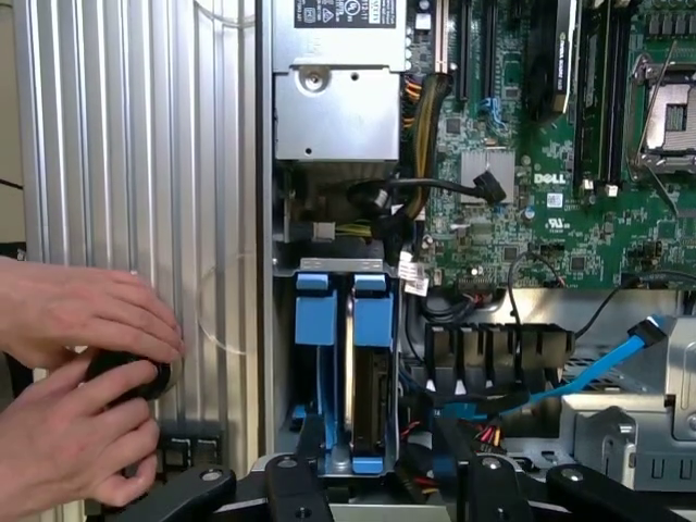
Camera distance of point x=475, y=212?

36.4 centimetres.

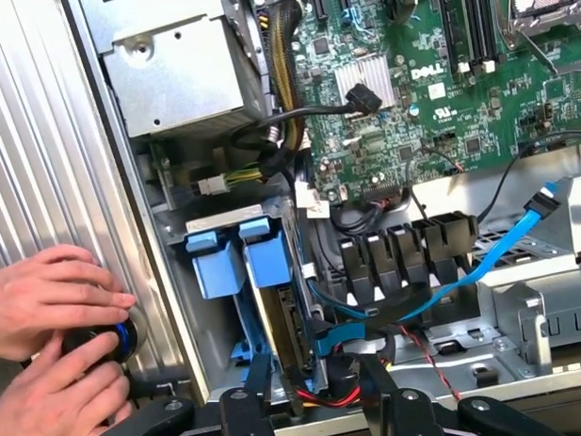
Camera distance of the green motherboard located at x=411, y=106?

32.3 centimetres.

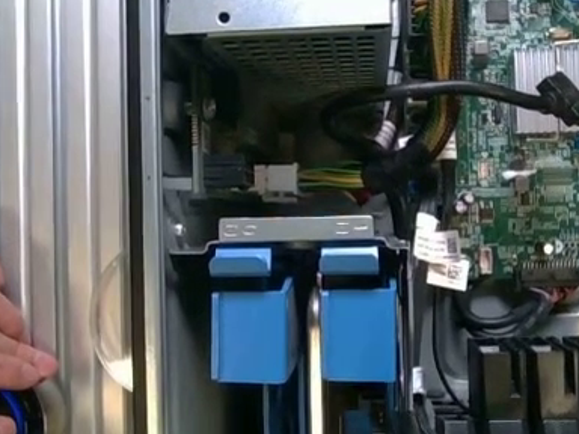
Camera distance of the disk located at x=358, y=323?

16.9 centimetres.

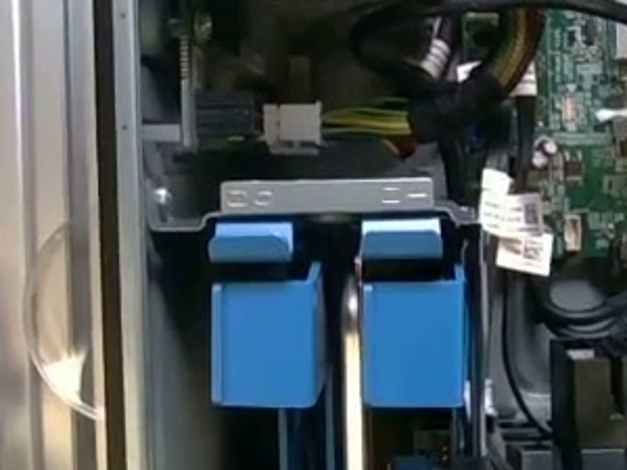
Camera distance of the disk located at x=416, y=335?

17.3 centimetres.

